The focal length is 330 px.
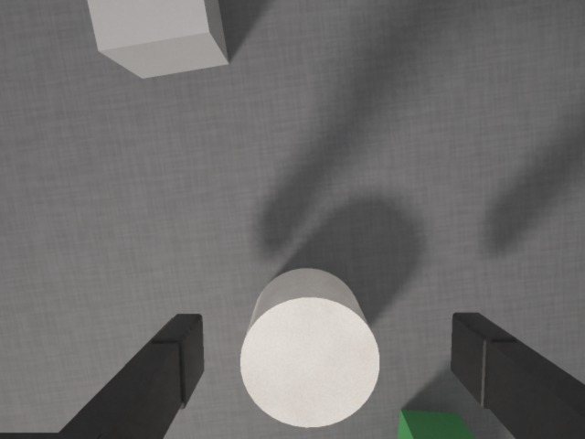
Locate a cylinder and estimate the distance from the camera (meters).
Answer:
(309, 350), 0.120 meters

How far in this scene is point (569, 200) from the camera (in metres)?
0.149

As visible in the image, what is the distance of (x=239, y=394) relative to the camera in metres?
0.164

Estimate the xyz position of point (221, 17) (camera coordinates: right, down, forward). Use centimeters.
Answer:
(-3.0, -8.6, 14.0)

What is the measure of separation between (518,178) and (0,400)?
0.892 ft

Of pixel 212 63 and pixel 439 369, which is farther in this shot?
pixel 439 369

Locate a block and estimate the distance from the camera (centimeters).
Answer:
(159,35), 11.1 centimeters

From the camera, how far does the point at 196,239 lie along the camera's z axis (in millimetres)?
153

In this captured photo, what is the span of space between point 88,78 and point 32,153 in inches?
1.68

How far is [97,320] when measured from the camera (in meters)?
0.159

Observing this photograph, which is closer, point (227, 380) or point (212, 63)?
point (212, 63)

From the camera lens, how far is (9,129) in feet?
0.485

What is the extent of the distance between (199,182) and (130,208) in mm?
35

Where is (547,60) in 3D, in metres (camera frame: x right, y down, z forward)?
(0.109, -0.068, 0.141)

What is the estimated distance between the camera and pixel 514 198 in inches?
5.87

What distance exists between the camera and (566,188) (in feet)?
0.486

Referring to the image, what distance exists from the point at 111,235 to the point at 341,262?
0.355 ft

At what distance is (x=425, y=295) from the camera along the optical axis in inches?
6.13
